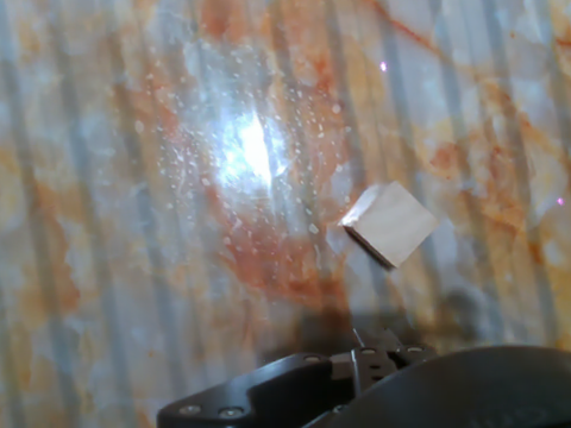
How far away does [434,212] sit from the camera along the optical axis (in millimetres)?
458

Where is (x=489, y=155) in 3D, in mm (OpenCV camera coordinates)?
(173, -50, 460)

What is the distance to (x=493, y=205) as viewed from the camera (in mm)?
459

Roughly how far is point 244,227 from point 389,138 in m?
0.145

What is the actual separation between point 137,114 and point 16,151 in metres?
0.105

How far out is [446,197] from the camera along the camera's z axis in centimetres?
45.8

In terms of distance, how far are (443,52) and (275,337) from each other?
0.919 ft

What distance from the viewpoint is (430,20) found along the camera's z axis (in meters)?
0.461

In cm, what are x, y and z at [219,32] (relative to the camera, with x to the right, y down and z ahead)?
(-5.6, -15.3, 45.6)

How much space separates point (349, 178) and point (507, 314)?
0.581 feet

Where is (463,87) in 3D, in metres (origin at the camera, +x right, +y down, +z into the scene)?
(0.151, -0.108, 0.460)

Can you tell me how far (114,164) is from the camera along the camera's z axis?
0.451m

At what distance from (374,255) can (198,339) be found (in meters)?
0.165

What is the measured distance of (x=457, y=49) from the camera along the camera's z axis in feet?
1.511

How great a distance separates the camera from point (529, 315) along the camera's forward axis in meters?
0.460

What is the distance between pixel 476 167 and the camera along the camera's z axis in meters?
0.459

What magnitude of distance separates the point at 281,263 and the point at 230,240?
0.155ft

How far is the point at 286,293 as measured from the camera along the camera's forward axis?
17.89 inches
